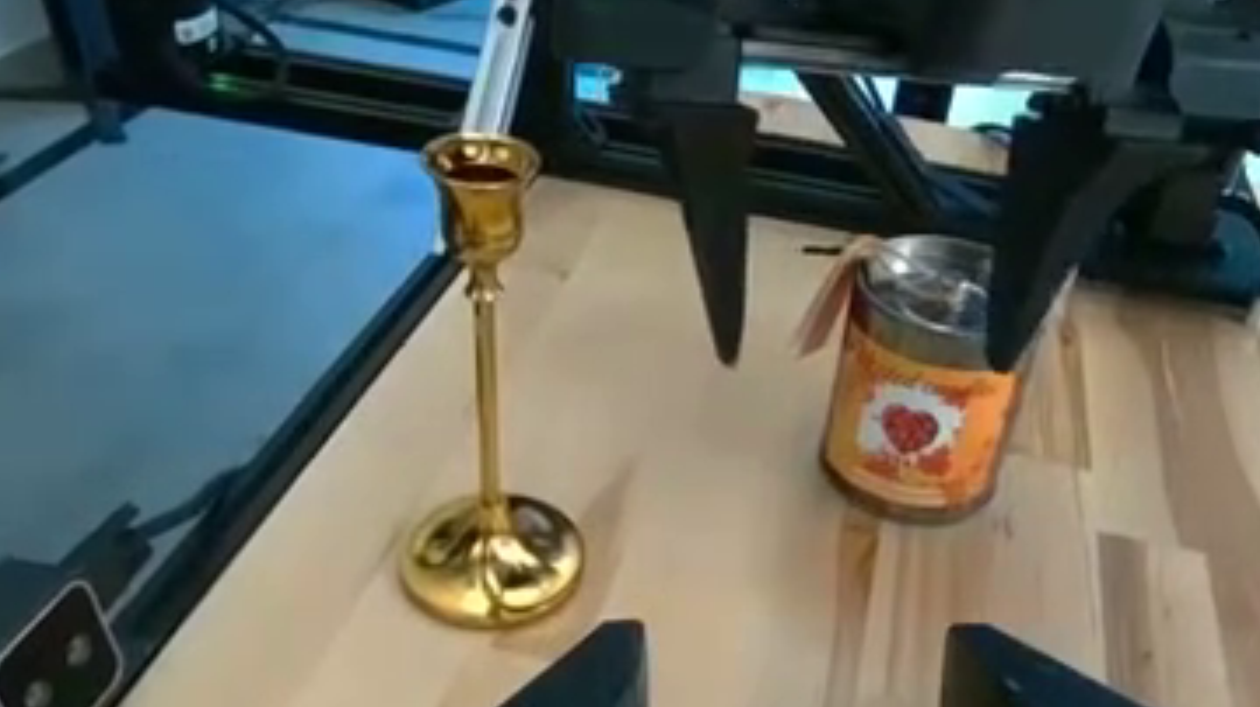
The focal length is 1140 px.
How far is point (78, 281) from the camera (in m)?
2.02
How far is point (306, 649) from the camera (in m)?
0.38
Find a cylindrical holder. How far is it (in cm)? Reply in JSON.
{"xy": [495, 551], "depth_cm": 40.8}
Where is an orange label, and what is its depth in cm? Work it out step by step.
Position in the image: (915, 428)
Opposite edges: (834, 399), (1000, 456)
Size in pixels = √((1000 - 834)² + (456 - 399)²) = 176 px
Actual size ≈ 6.8 cm
Distance from the camera = focal length · actual size / size in pixels = 1140 · 6.8 / 176 = 44.0 cm
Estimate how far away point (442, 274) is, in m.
0.58
